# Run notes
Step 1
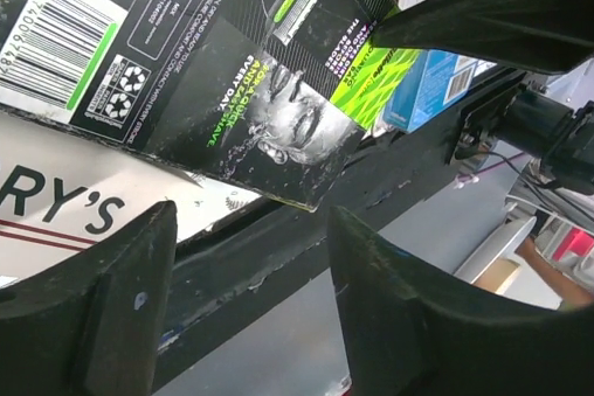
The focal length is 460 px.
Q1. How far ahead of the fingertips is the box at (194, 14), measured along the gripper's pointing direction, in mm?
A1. 30 mm.

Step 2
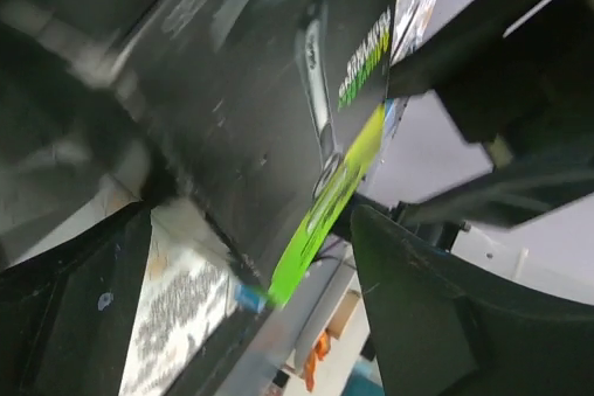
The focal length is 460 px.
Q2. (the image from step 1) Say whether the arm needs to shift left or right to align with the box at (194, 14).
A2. Left, no doubt.

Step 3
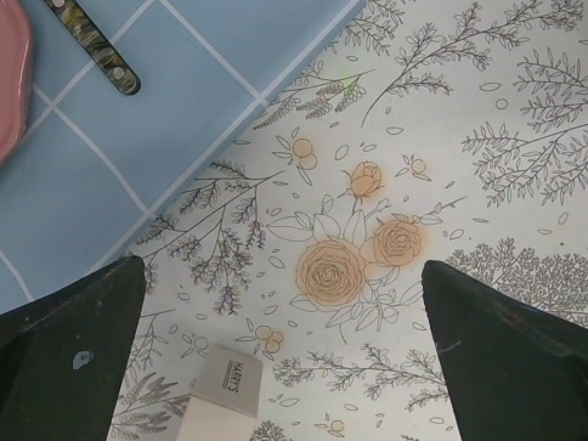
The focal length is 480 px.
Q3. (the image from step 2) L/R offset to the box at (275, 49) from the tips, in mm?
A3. Just about 6 mm right.

